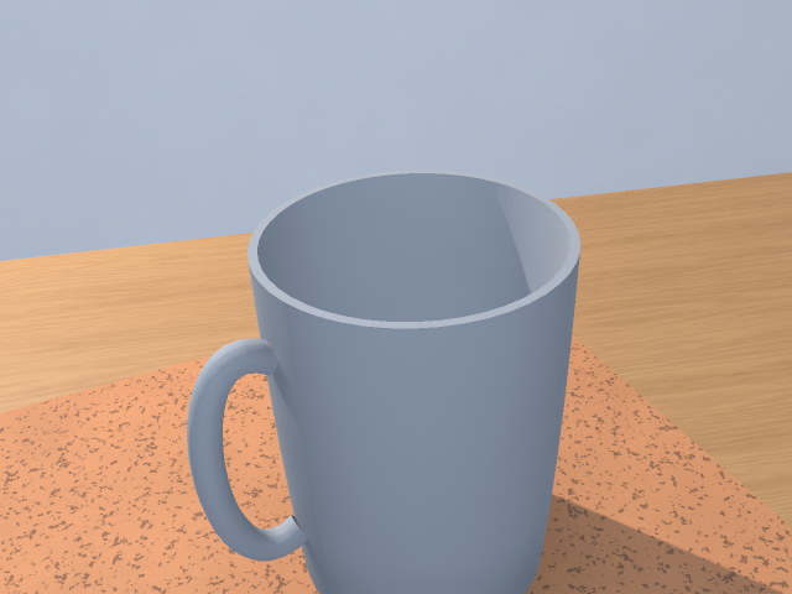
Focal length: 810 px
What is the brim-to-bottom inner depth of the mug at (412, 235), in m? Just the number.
0.120
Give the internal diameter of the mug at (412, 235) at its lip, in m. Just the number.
0.090
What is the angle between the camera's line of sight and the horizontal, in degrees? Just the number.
32
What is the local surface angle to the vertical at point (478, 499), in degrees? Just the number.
2
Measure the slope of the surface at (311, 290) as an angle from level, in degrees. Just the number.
89
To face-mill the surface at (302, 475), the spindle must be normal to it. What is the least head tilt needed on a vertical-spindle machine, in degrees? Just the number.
88
